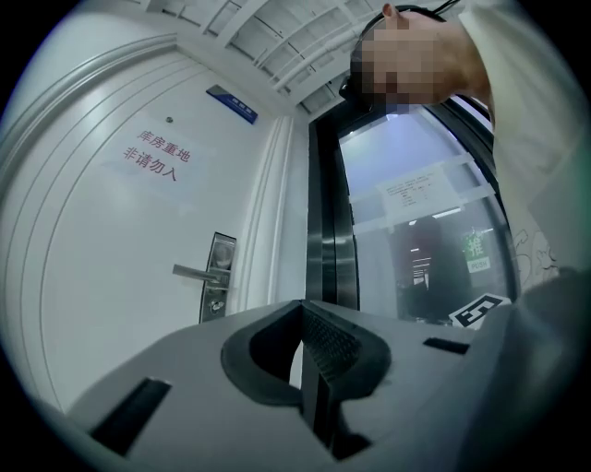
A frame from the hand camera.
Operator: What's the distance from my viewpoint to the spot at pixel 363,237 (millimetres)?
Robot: The spot at pixel 363,237 appears at a camera distance of 605 mm.
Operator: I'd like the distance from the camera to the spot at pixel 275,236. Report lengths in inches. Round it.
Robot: In this image, the depth of the spot at pixel 275,236 is roughly 19 in.
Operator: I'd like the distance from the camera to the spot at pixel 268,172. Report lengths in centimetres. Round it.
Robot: Measured from the camera, the spot at pixel 268,172 is 54 cm away.
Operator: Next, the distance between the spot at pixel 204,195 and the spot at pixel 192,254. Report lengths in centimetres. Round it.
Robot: The spot at pixel 192,254 lies at a distance from the spot at pixel 204,195 of about 18 cm.
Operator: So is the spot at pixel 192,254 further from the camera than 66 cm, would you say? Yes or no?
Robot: No.
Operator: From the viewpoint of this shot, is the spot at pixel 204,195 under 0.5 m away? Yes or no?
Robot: Yes.
